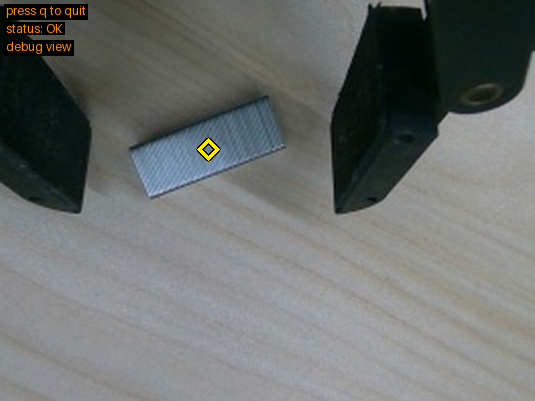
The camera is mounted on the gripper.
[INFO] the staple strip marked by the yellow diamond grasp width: 0.012 m
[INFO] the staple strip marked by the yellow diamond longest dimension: 0.033 m
